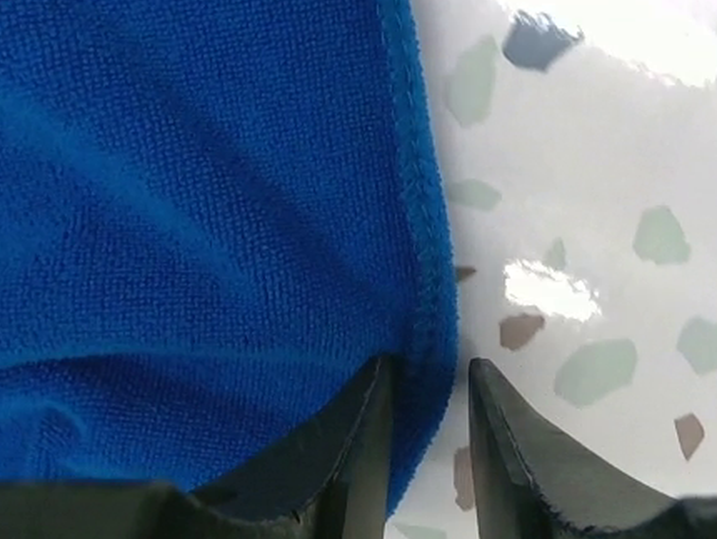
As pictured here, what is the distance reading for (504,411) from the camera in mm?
108

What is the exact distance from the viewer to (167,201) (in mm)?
136

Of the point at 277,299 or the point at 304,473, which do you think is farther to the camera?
the point at 277,299

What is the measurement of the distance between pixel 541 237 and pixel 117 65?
0.295ft

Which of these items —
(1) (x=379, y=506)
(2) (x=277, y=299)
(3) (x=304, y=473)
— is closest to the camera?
(3) (x=304, y=473)

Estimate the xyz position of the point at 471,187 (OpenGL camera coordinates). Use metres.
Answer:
(0.023, 0.017, -0.135)

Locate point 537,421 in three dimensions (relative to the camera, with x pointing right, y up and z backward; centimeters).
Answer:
(2.9, -2.5, -10.3)

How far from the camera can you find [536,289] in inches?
5.59

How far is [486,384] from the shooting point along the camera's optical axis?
0.414 feet

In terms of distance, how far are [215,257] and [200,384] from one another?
0.033 metres

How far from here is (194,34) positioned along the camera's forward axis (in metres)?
0.129

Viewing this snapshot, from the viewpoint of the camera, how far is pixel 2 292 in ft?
0.488

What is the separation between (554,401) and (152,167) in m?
0.103

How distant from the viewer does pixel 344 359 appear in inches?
5.76

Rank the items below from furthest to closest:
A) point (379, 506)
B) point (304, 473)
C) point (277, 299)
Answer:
point (277, 299) > point (379, 506) > point (304, 473)

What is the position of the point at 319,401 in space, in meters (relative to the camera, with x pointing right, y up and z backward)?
(-0.009, -0.031, -0.153)

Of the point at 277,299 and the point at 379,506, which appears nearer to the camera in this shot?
the point at 379,506

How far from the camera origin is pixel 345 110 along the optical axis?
0.131 metres

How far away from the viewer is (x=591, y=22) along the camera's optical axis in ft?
0.398

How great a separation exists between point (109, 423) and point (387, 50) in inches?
4.03

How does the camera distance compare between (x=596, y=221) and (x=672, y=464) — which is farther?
(x=672, y=464)

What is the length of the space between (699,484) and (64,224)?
16.4 cm
